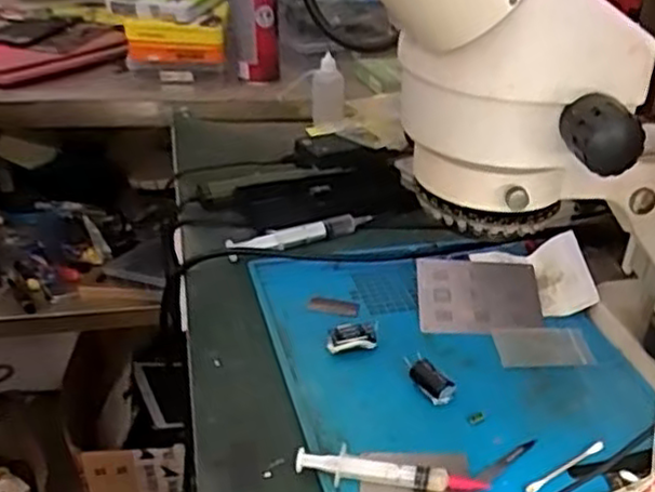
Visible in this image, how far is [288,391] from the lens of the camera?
0.50 meters

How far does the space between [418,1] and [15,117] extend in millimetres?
650

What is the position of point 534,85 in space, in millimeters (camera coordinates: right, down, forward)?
(98, -73, 351)

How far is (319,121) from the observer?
3.017 feet

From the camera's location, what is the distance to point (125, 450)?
122.2 cm

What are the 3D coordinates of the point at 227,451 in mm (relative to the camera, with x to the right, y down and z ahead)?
(-60, 127, 458)

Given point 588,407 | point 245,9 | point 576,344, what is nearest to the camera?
point 588,407

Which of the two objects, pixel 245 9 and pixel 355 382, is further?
pixel 245 9

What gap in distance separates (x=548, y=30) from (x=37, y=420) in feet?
4.98

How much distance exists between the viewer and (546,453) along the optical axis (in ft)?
1.47

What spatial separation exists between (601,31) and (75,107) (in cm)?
66.2

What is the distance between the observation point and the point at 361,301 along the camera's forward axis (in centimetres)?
60.4

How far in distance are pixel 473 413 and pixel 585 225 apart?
0.31 metres

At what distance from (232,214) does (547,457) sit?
0.39 meters

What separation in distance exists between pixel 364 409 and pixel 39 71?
61.9cm

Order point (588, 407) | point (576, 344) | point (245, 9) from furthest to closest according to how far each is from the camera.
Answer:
point (245, 9) → point (576, 344) → point (588, 407)

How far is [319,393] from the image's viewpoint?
1.656ft

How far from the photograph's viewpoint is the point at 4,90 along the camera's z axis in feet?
2.95

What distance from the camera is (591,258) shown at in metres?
0.67

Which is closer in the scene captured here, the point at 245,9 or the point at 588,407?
the point at 588,407

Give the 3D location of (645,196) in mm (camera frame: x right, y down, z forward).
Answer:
(184, -29, 414)

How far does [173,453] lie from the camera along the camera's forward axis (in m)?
1.22
